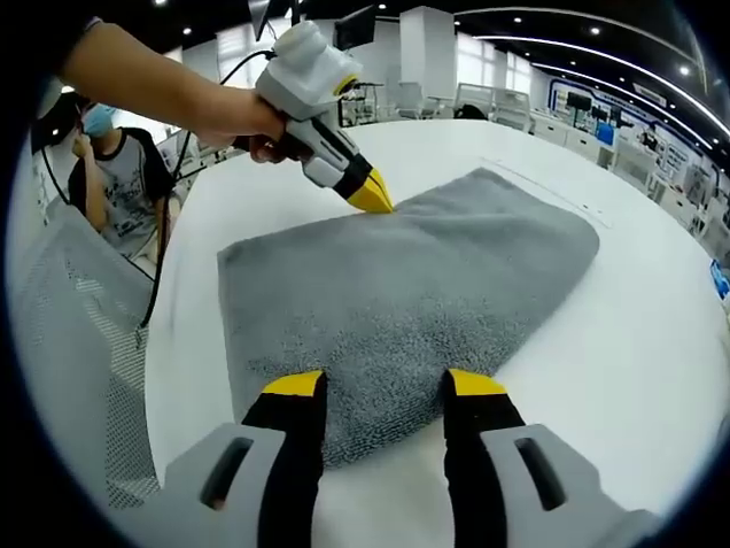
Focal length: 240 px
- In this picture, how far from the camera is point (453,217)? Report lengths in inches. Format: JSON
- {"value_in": 8.2}
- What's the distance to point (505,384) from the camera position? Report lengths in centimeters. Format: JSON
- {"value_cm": 11.8}
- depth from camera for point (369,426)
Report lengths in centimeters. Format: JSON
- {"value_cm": 10.4}
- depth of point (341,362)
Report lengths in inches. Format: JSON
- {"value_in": 5.0}
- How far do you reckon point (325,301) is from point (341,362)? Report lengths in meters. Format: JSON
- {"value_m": 0.044}
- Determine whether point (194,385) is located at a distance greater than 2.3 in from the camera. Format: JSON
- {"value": true}
